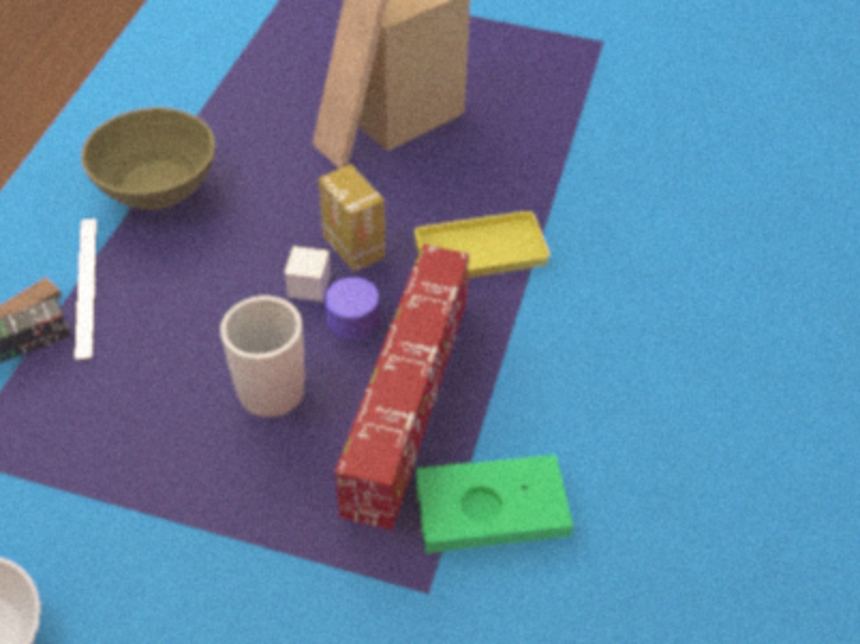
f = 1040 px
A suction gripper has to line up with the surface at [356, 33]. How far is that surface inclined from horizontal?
73 degrees
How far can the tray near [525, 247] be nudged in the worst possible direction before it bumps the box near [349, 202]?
27 millimeters
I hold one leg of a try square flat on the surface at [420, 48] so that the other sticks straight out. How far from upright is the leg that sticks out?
90 degrees
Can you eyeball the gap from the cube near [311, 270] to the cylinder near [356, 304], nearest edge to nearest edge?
11 millimeters
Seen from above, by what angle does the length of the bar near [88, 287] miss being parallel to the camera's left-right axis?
79 degrees
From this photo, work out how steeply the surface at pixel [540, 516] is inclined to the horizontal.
1 degree
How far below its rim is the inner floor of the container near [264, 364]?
65 millimeters
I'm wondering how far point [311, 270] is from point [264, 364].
123 millimeters
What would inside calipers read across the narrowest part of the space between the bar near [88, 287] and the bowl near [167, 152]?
23 millimeters
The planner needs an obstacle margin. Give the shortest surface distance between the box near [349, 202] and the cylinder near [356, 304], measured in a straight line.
28 millimeters
